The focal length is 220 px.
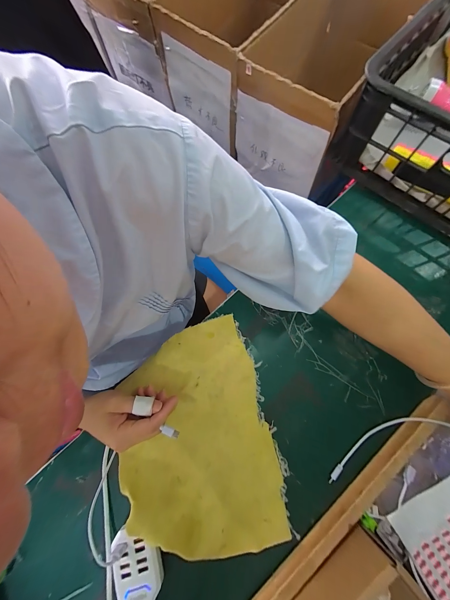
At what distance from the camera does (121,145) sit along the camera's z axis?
0.127 meters

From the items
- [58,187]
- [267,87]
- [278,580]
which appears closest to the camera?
[58,187]

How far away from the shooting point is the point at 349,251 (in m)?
0.212

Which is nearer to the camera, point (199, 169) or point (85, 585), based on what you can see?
point (199, 169)

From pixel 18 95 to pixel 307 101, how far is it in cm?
41.5

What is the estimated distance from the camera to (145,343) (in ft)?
1.448

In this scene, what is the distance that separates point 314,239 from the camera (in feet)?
0.697

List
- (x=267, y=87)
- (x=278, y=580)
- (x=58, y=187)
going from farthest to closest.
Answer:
(x=267, y=87) → (x=278, y=580) → (x=58, y=187)

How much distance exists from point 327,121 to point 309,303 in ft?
1.119

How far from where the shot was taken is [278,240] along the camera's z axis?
0.196m

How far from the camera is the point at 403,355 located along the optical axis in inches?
10.71

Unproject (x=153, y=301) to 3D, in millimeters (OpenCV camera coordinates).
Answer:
(-79, 1, 249)

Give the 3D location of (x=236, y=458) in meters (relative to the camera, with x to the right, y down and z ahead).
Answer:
(0.015, 0.211, 0.299)

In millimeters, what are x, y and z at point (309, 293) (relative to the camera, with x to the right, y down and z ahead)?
(81, -6, 215)

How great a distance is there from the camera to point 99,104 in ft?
0.400

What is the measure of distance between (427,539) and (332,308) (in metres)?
0.271

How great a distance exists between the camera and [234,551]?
27.5 cm

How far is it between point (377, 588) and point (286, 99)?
0.635 meters

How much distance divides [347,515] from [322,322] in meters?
0.235

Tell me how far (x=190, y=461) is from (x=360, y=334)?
0.931 feet

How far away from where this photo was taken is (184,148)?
142mm

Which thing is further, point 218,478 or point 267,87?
point 267,87
